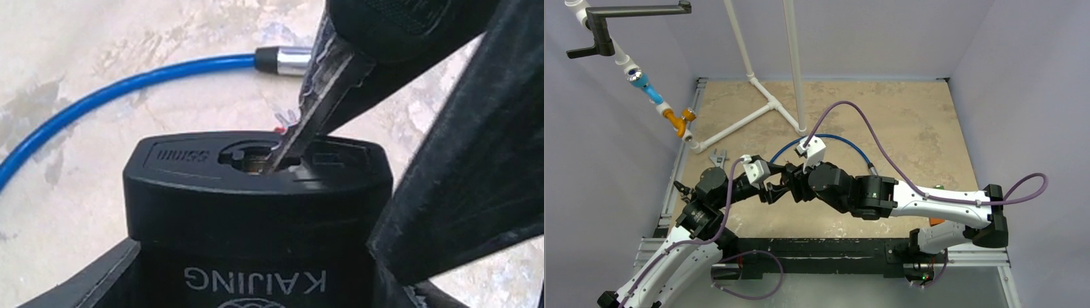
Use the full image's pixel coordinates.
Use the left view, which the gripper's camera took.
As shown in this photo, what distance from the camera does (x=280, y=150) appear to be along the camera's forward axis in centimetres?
12.5

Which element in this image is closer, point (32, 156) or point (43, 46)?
point (32, 156)

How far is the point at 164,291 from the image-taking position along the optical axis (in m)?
0.13

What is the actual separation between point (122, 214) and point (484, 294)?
0.27m

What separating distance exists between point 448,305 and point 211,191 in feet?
0.16

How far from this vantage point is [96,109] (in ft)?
1.66

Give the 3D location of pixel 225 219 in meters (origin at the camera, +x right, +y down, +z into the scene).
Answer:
(-0.009, 0.013, 0.115)

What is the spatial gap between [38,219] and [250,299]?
360 mm

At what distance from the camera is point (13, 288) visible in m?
0.41

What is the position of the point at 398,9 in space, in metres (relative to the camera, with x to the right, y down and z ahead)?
(0.027, -0.030, 0.122)

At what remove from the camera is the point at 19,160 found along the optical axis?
1.547 feet

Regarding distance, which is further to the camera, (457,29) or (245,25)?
(245,25)

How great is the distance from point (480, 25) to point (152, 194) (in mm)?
81

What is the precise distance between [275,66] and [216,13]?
0.11 meters

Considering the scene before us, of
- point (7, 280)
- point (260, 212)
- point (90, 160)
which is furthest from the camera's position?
point (90, 160)

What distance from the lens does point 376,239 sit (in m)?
0.10

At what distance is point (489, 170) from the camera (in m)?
0.09

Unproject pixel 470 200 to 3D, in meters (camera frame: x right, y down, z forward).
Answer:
(0.031, 0.007, 0.089)

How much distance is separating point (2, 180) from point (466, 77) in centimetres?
44.9

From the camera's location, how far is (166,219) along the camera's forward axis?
4.66 inches

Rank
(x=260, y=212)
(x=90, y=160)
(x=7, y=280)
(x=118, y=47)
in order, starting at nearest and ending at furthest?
(x=260, y=212) < (x=7, y=280) < (x=90, y=160) < (x=118, y=47)

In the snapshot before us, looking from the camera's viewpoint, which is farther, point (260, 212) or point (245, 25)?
point (245, 25)

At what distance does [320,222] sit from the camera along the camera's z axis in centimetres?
11.5
